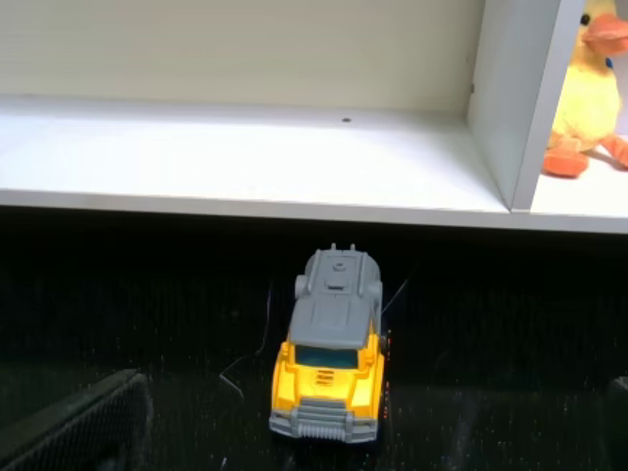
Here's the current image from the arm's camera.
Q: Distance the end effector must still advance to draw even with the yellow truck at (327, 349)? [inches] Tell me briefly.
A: Around 5.0 in forward.
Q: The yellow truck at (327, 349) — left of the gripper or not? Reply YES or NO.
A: YES.
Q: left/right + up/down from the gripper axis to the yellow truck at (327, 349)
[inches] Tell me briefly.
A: It's 0.7 in left and 2.9 in down.
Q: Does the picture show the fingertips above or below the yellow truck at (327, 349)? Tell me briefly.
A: In the picture, the fingertips are below the yellow truck at (327, 349).
